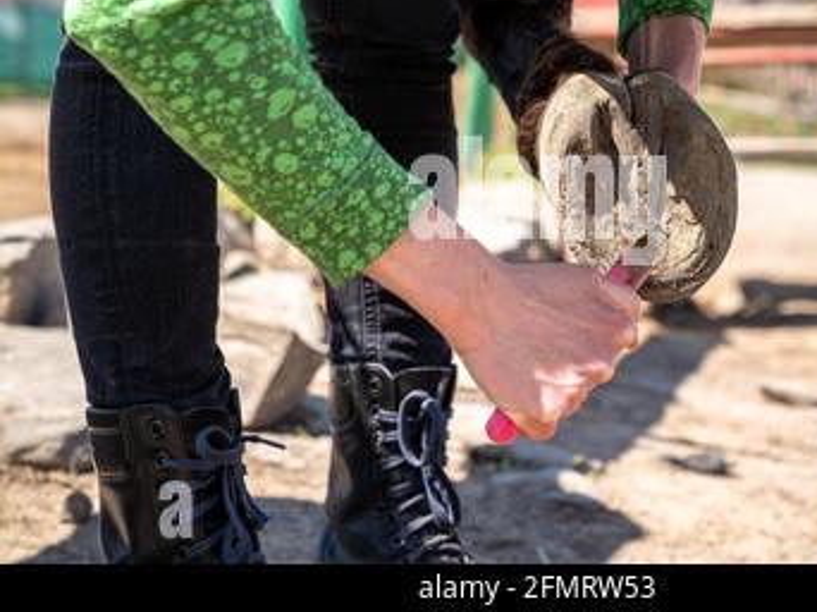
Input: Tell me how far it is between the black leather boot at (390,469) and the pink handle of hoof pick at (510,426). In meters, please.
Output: It's about 0.43 m.
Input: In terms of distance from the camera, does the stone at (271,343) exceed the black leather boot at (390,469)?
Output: yes
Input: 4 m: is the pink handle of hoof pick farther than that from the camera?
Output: no
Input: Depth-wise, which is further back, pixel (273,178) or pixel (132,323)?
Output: Pixel (132,323) is more distant.
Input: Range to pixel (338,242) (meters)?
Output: Close to 1.39 m.
